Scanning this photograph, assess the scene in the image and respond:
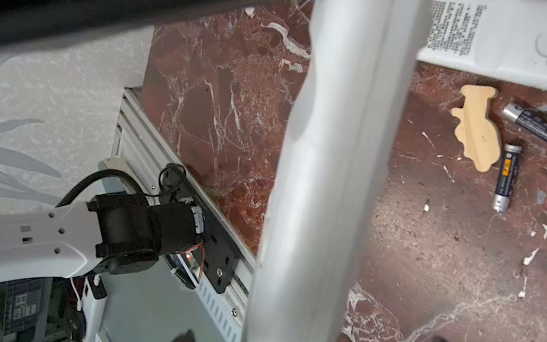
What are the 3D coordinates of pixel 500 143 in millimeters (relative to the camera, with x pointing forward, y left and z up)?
(229, -154, 17)

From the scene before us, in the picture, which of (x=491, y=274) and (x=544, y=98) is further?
(x=491, y=274)

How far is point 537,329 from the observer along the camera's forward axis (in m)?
0.226

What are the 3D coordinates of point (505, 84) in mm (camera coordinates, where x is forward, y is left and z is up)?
(228, -158, 55)

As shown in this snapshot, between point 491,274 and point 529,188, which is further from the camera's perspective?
point 491,274

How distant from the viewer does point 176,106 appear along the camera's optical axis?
1.847 feet

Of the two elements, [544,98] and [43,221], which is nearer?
[544,98]

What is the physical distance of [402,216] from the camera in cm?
29.2

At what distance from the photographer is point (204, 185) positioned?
0.518 meters

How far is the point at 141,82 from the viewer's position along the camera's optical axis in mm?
712

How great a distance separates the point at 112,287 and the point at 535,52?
0.820 meters

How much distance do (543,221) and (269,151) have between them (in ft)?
0.875

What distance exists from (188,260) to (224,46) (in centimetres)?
29.5

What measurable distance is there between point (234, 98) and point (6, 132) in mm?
432

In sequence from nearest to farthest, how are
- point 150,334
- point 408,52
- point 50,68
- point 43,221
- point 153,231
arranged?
point 408,52 → point 43,221 → point 153,231 → point 50,68 → point 150,334

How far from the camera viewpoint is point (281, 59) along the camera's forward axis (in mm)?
388

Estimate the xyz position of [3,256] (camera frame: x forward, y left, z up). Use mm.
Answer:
(339, 231, -68)

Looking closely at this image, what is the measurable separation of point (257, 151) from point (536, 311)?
297mm

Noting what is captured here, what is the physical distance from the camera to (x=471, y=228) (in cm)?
25.2

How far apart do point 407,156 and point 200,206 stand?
1.030 ft

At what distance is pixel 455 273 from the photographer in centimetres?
26.4

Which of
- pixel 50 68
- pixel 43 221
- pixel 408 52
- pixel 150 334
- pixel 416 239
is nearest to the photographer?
pixel 408 52

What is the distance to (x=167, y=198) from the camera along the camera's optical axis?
0.567 m
